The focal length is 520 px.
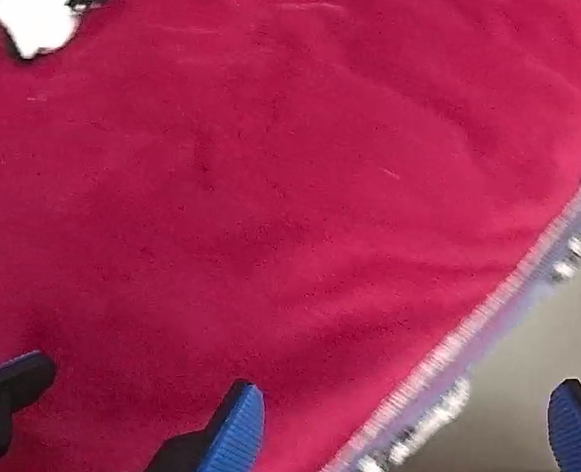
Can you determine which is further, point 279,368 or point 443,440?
point 443,440

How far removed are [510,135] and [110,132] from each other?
17.8 cm

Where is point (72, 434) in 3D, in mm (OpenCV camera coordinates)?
(-84, 71, 172)

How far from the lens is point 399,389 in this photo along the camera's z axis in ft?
0.625

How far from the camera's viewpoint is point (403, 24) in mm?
226

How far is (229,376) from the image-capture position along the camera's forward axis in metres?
0.178

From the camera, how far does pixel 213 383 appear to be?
6.98 inches

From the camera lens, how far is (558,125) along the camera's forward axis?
215mm

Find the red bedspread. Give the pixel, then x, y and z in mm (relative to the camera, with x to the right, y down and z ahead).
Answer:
(292,45), at (-2, -88, 230)

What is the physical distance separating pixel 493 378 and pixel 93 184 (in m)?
0.570

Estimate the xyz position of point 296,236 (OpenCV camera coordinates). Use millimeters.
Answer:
(2, 0, 194)

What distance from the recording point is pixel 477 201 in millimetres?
204

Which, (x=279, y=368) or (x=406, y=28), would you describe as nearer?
(x=279, y=368)

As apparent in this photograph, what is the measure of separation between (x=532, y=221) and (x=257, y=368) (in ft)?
0.442

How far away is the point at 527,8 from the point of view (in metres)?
0.226

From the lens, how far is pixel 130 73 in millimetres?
235

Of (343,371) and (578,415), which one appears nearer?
(578,415)

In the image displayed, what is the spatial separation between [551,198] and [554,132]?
0.032 meters
